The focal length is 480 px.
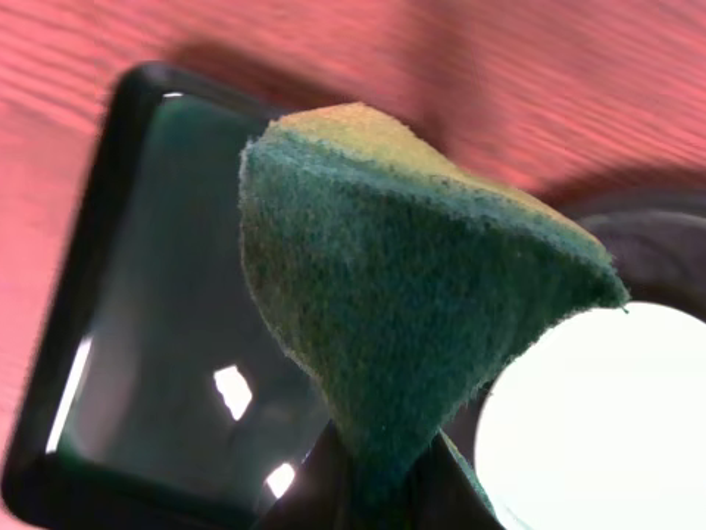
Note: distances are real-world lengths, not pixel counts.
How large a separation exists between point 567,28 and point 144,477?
39.0 centimetres

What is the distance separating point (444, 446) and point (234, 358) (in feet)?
0.827

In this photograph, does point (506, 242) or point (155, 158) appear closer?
point (506, 242)

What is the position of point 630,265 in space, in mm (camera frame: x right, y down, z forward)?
(179, 0, 298)

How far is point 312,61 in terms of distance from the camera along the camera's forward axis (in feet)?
0.940

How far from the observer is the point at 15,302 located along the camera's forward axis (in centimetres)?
30.6

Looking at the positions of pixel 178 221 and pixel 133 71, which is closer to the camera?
pixel 133 71

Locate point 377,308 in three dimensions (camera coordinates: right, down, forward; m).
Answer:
(0.004, 0.006, 0.070)

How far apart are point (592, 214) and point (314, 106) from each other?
184 mm

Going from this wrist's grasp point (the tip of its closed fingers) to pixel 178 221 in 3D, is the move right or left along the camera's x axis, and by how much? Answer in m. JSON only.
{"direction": "left", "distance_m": 0.110}

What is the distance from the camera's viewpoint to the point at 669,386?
0.306 metres

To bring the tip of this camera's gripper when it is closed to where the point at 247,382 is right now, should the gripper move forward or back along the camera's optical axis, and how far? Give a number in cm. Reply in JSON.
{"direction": "forward", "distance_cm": 21.5}

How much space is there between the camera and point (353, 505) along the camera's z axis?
0.076 metres

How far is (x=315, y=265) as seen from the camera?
0.238 ft

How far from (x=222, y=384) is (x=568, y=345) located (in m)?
0.225

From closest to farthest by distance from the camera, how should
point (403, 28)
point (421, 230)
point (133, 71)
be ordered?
point (421, 230) → point (133, 71) → point (403, 28)

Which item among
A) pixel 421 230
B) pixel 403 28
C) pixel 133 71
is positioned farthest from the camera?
pixel 403 28

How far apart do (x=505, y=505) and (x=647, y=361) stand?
0.136 meters

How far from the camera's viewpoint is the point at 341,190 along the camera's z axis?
7.0 cm

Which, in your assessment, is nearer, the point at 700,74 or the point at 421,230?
the point at 421,230

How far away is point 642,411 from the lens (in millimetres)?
309

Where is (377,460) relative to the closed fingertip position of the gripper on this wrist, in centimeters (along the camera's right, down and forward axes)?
(-0.1, -0.4, -2.1)

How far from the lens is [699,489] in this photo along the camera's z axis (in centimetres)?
31.5

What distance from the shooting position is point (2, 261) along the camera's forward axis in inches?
11.91

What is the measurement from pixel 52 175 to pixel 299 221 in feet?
0.937

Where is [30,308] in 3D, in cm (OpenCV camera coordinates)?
(-20.0, 2.7, 30.6)

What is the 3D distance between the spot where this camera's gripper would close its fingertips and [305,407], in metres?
0.227
